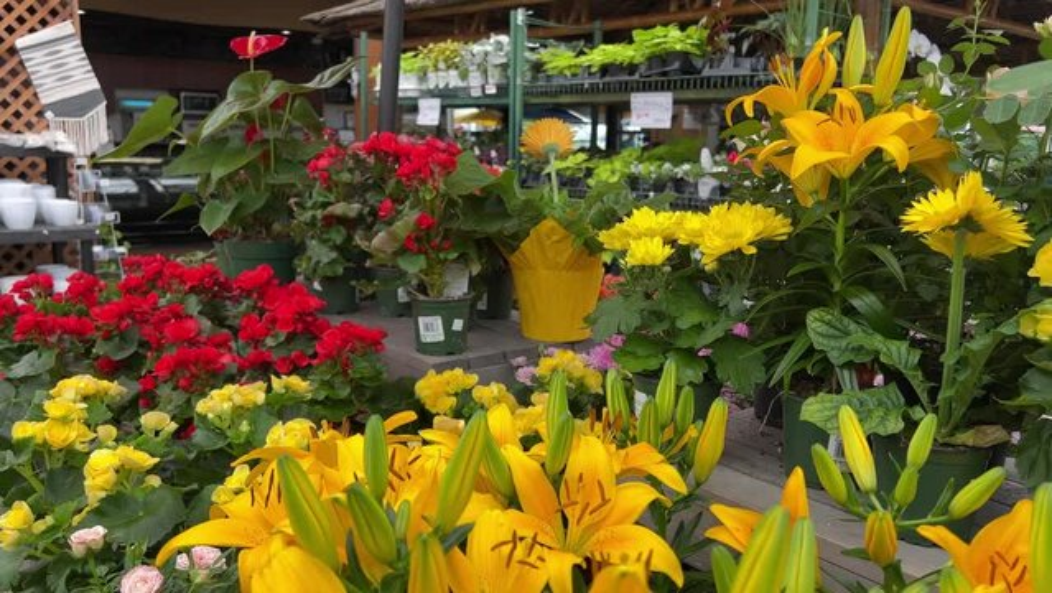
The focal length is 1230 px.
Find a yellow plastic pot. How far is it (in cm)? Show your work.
Pixel: (555, 285)
Endpoints: (547, 219), (562, 341)
Size in the image = sqrt((562 - 547)**2 + (341 - 219)**2) = 123 px
Real size ~ 19.5 cm
Distance = focal length * real size / size in the image = 1230 * 19.5 / 123 = 195.0 cm
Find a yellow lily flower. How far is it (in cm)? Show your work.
Pixel: (838, 139)
Endpoints: (764, 147), (911, 121)
Size in the image = sqrt((911 - 764)**2 + (147 - 121)**2) = 149 px
Real size ~ 14.5 cm
Distance = focal length * real size / size in the image = 1230 * 14.5 / 149 = 119.7 cm
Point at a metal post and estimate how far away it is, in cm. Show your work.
Pixel: (516, 83)
Endpoints: (514, 163), (519, 9)
Size in the image = sqrt((519 - 514)**2 + (163 - 9)**2) = 154 px
Real size ~ 49.9 cm
Distance = focal length * real size / size in the image = 1230 * 49.9 / 154 = 398.6 cm
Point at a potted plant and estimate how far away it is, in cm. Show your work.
Pixel: (246, 160)
Endpoints: (229, 272), (259, 38)
Size in the image = sqrt((259 - 229)**2 + (272 - 38)**2) = 236 px
Real size ~ 43.6 cm
Distance = focal length * real size / size in the image = 1230 * 43.6 / 236 = 227.2 cm
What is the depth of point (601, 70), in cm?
372.8
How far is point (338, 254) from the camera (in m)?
2.140
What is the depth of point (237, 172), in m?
2.271
